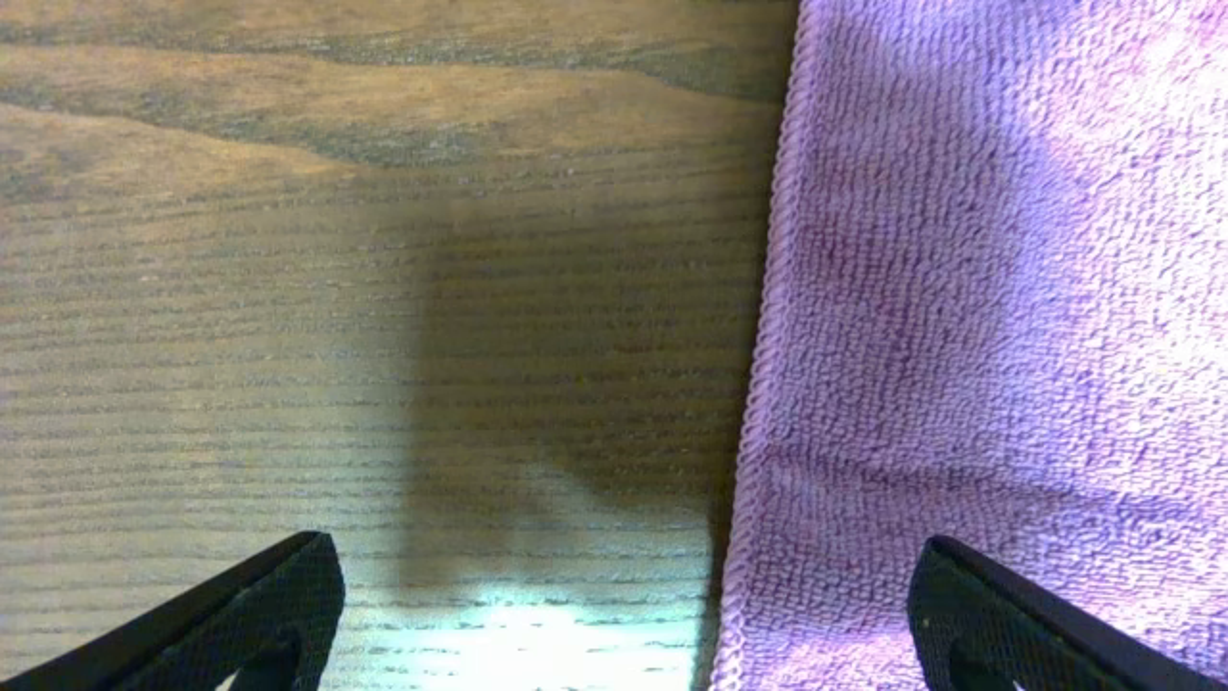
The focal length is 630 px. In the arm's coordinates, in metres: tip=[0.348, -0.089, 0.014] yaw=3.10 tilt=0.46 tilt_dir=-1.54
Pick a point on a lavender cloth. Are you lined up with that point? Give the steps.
Lavender cloth: pixel (991, 384)
Spot straight below the gripper: (619, 520)
Offset right in the picture ≈ 0.070 m
Offset up in the picture ≈ 0.027 m
Picture right, in the arm's axes = (cos(yaw), sin(yaw)) = (cos(3.10), sin(3.10)) = (-0.999, 0.042)
Picture up, in the arm's axes = (-sin(yaw), cos(yaw)) = (-0.042, -0.999)
Move = offset right × picture right + offset up × picture up = 0.070 × (-0.999, 0.042) + 0.027 × (-0.042, -0.999) = (-0.071, -0.024) m
Target = tip + move = (0.348, -0.089) + (-0.071, -0.024) = (0.277, -0.113) m
Length of the move = √((-0.071)² + (-0.024)²) = 0.075 m
Lined up (within 0.02 m)? 0.075 ≥ 0.02, so no
